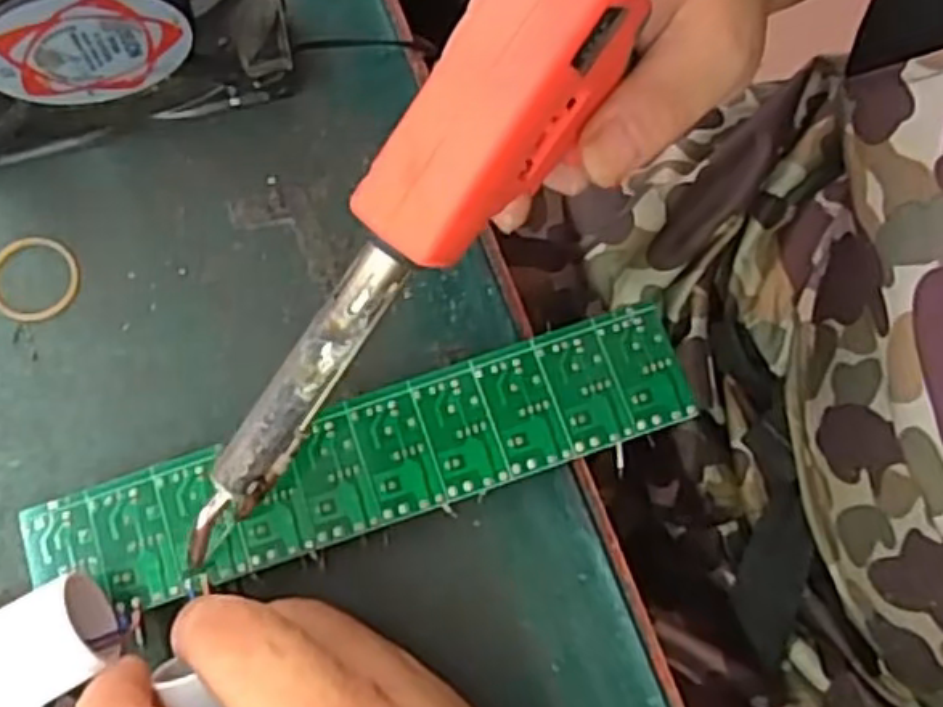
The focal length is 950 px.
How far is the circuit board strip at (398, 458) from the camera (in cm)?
28.7
